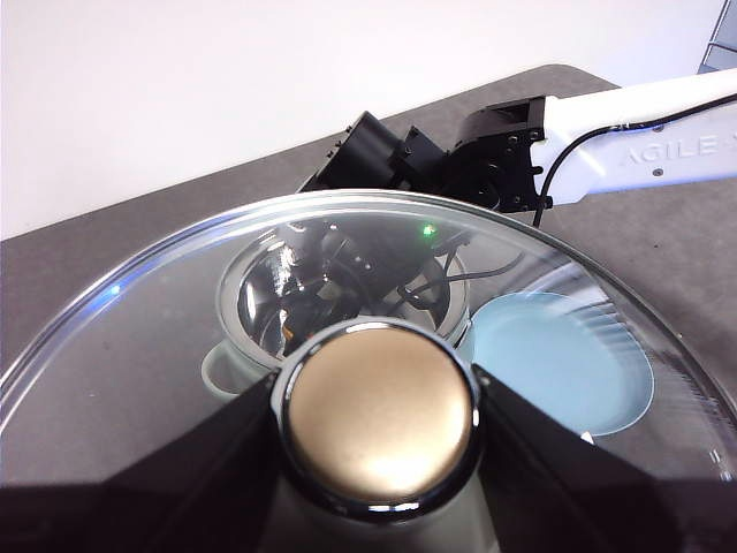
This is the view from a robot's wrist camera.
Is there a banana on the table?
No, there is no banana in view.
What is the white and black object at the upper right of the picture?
It is a robot arm.
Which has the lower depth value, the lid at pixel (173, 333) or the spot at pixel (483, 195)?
The lid at pixel (173, 333).
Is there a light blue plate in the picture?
Yes, there is a light blue plate on the table.
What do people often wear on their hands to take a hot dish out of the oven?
Oven mitts.
